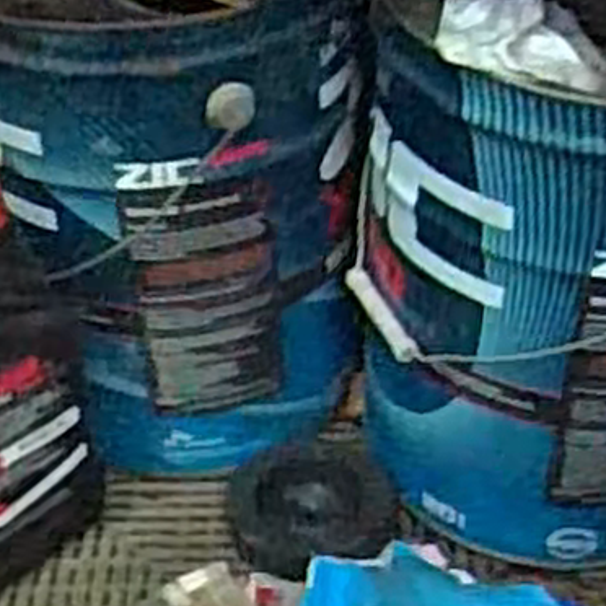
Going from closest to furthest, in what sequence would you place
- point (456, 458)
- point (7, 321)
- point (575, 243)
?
point (575, 243) → point (7, 321) → point (456, 458)

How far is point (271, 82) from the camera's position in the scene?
31.39 inches

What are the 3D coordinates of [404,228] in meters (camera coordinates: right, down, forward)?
(0.062, -0.045, 0.800)

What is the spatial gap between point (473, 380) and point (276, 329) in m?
0.167

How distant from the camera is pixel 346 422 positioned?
101.5cm

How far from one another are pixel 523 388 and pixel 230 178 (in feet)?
0.739

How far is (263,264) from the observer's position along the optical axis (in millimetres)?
885

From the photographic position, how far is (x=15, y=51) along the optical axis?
793 mm

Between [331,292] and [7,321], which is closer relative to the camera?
[7,321]

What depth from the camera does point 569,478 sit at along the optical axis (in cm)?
85.6

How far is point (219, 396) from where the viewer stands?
36.97 inches

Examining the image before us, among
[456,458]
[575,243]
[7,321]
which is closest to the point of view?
[575,243]

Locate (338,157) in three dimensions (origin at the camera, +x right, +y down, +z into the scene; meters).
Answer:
(0.024, -0.100, 0.892)

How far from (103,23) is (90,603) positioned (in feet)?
1.282

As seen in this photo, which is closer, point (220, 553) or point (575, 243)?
point (575, 243)

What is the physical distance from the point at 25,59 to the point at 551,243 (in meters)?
0.334

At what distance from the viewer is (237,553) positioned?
93.0cm

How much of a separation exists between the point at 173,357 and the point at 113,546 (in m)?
0.144

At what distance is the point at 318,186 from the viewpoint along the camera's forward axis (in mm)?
891

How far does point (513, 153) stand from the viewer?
0.697m

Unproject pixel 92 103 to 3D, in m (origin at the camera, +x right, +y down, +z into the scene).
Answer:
(-0.128, -0.121, 0.798)

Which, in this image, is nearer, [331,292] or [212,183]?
[212,183]

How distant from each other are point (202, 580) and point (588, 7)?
18.05 inches
